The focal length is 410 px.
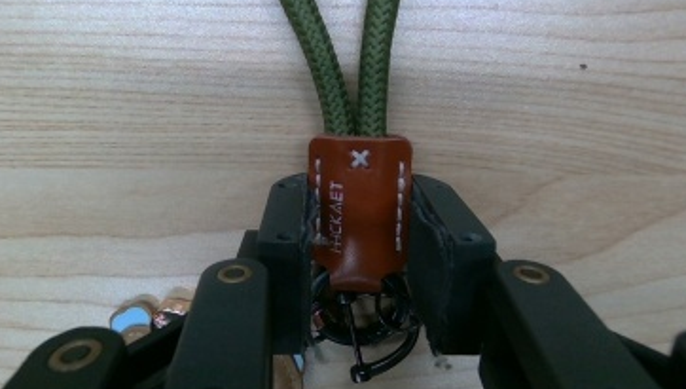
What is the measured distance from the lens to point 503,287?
0.225 ft

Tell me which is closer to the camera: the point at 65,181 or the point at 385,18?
the point at 385,18

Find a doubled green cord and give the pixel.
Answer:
(319,48)

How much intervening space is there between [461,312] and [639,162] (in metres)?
0.070

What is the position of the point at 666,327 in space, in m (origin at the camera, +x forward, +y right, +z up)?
(0.122, 0.092, -0.038)

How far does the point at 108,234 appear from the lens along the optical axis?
10.9 cm

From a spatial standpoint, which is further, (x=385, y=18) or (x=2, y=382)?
(x=2, y=382)

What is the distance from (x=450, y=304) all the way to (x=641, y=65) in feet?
0.257

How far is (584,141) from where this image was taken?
0.349 feet

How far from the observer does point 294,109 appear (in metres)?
0.102

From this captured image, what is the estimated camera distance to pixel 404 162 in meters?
0.083

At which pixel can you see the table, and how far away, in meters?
(67,101), 0.099 meters

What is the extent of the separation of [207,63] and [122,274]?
0.206ft

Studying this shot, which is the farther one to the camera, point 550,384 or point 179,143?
point 179,143

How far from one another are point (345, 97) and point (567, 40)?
0.193 feet

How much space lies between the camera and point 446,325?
0.253ft

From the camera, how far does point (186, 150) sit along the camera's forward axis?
10.4 centimetres

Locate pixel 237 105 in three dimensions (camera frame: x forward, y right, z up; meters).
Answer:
(0.101, -0.026, 0.022)

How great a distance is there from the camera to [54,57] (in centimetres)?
9.7
